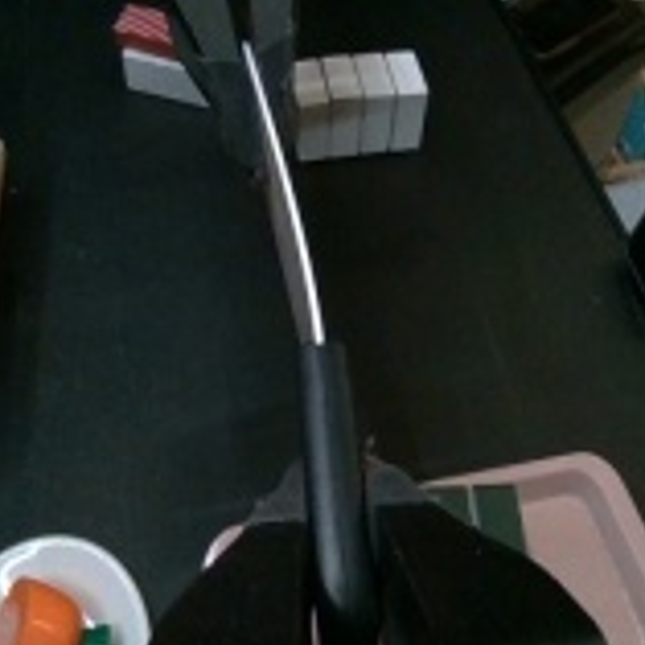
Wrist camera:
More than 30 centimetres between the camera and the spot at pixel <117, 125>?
yes

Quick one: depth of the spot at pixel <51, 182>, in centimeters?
39.4 centimetres

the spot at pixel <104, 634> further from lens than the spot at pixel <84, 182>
no

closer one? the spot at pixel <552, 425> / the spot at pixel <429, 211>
the spot at pixel <552, 425>

